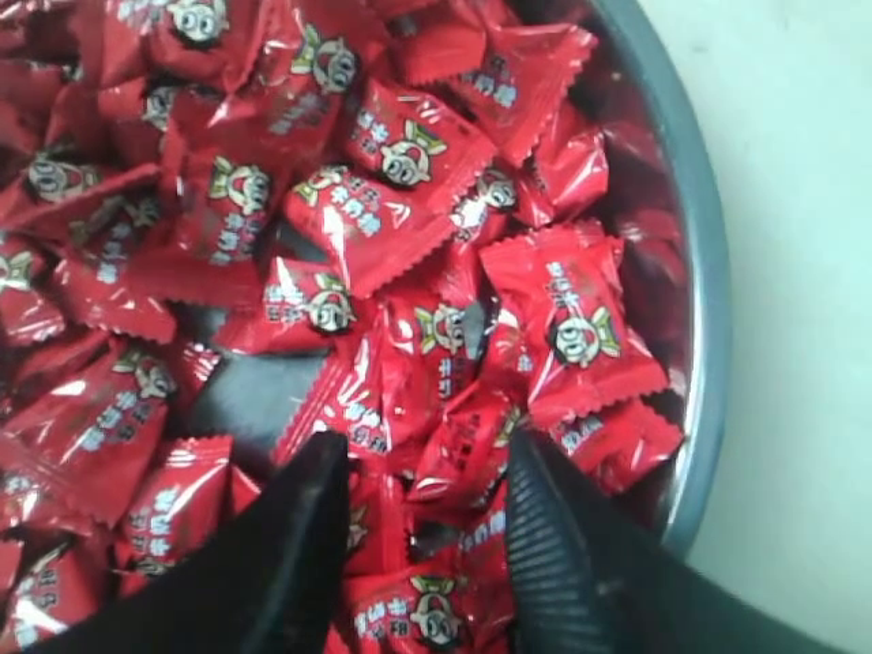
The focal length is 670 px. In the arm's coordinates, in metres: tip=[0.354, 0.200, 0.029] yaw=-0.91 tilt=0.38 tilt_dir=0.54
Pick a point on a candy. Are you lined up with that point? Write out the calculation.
Candy: at (463, 457)
Where the gripper would land: (423, 447)
Error right in the image ≈ 0.009 m
Error up in the image ≈ -0.002 m
Image right, in the arm's axes = (cos(yaw), sin(yaw)) = (cos(-0.91), sin(-0.91)) = (0.614, -0.790)
Image up, in the arm's axes = (-sin(yaw), cos(yaw)) = (0.790, 0.614)
Move = error right · image right + error up · image up = 0.009 · (0.614, -0.790) + (-0.002) · (0.790, 0.614) = (0.004, -0.008) m
Target = tip + move = (0.354, 0.200) + (0.004, -0.008) = (0.358, 0.192) m
Distance to move = √(0.004² + (-0.008)²) = 0.009 m
Lined up (within 0.02 m)? 0.009 < 0.02, so yes
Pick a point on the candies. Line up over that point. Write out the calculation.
Candies: at (397, 164)
Where the gripper would land: (423, 447)
Error right in the image ≈ -0.007 m
Error up in the image ≈ 0.063 m
Image right, in the arm's axes = (cos(yaw), sin(yaw)) = (cos(-0.91), sin(-0.91)) = (0.614, -0.790)
Image up, in the arm's axes = (-sin(yaw), cos(yaw)) = (0.790, 0.614)
Move = error right · image right + error up · image up = -0.007 · (0.614, -0.790) + 0.063 · (0.790, 0.614) = (0.045, 0.044) m
Target = tip + move = (0.354, 0.200) + (0.045, 0.044) = (0.399, 0.244) m
Distance to move = √(0.045² + 0.044²) = 0.063 m
Lined up before the move (within 0.02 m)? 0.063 ≥ 0.02, so no
